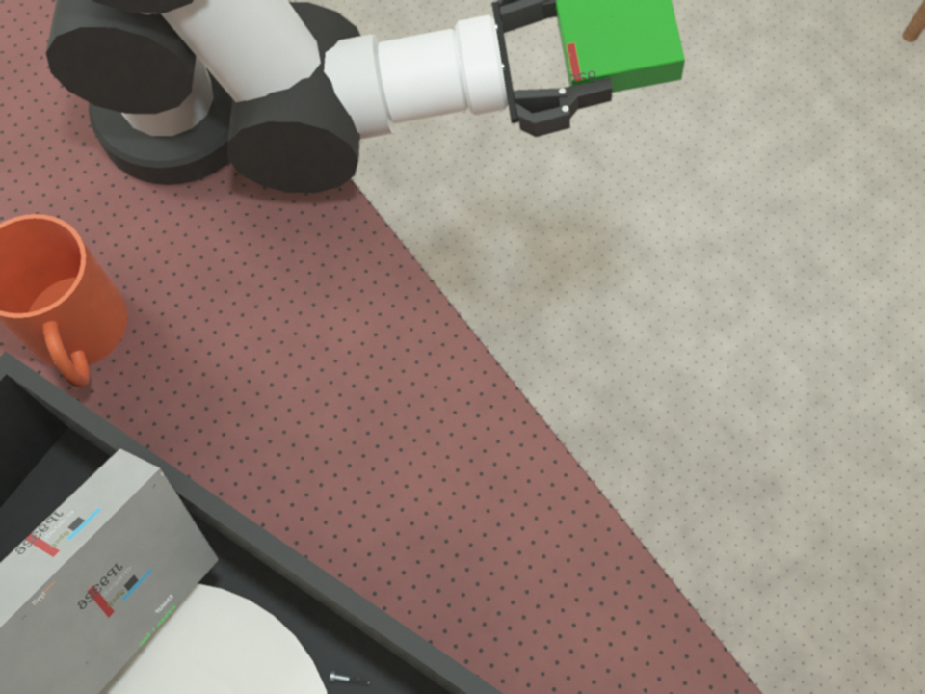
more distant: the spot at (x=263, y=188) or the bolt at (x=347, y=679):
spot at (x=263, y=188)
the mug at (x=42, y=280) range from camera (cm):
78.9
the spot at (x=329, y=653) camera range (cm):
69.8
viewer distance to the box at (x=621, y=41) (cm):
74.6
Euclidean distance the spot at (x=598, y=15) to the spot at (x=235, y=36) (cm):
27.4
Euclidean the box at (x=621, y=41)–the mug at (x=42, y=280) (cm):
49.2
